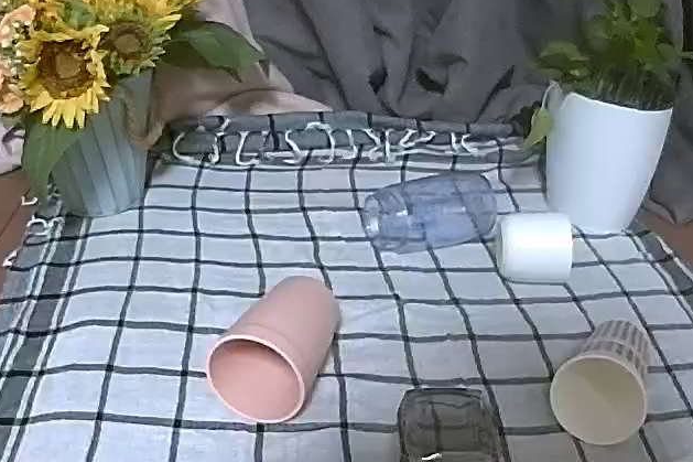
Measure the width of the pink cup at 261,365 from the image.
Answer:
about 67 mm
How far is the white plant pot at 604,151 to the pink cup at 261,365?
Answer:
about 429 mm
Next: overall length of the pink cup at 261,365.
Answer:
about 118 mm
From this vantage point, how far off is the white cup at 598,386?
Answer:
about 433 mm
